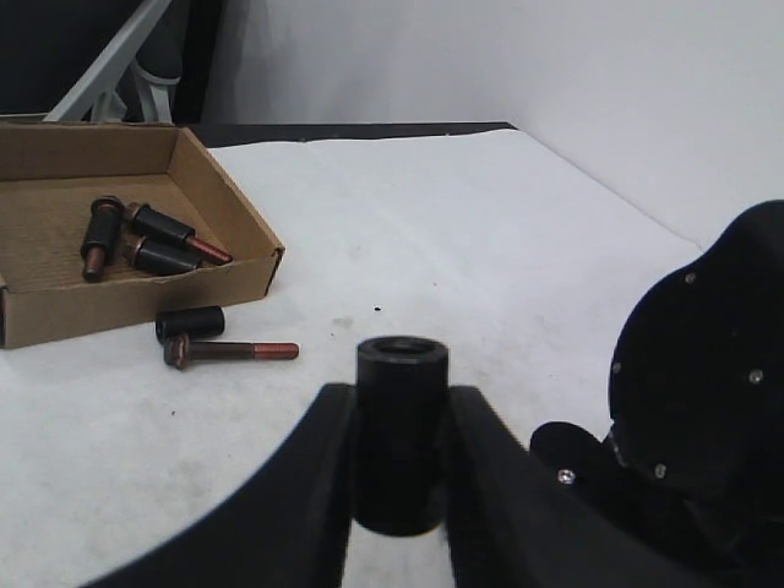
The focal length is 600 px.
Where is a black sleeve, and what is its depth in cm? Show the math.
Location: (402, 369)
Edges: (396, 536), (403, 336)
Apparent size = √((403 - 396)² + (536 - 336)²) = 200 px
Real size ≈ 3.6 cm
Depth = focal length · real size / apparent size = 600 · 3.6 / 200 = 10.8 cm
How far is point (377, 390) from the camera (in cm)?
10.7
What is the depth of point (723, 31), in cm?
64.9
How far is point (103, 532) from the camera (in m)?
0.251
